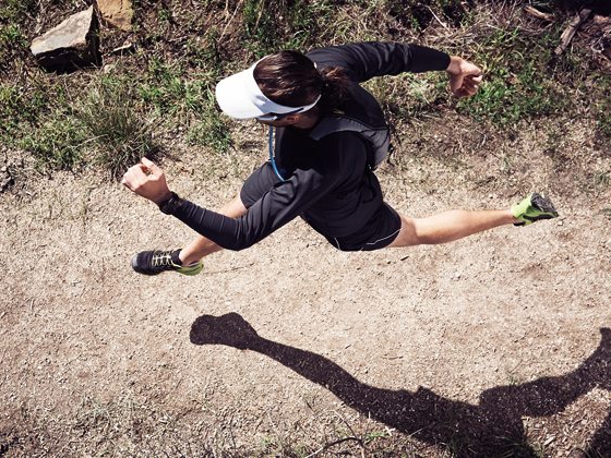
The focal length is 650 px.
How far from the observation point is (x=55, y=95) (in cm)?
471

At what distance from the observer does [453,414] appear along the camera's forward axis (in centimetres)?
409

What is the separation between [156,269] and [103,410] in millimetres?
982

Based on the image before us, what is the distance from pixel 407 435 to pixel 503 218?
58.5 inches

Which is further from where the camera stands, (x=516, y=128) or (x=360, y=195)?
(x=516, y=128)

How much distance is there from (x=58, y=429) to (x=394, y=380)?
7.15ft

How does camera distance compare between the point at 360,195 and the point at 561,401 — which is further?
the point at 561,401

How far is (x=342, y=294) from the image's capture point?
427 centimetres

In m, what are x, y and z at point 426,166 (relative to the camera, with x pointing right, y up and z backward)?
(0.83, 0.43, -4.45)

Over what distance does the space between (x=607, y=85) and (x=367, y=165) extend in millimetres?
2411

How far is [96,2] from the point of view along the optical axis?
486cm

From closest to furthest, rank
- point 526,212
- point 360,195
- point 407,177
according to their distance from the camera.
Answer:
point 360,195, point 526,212, point 407,177

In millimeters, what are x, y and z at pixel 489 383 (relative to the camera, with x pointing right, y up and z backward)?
(1161, -975, -4102)

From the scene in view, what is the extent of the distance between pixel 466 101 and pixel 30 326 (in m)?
3.34

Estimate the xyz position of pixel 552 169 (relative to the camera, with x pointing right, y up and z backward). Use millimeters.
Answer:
(1666, 401, -4379)

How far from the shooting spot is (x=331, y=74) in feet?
8.69

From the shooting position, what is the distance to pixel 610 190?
4.33 meters

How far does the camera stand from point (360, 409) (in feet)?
13.5

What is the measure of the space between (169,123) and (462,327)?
2448 mm

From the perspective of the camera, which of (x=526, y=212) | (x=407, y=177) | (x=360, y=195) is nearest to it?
(x=360, y=195)

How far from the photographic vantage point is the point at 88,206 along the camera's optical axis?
178 inches

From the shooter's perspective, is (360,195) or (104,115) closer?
(360,195)

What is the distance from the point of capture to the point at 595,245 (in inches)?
167
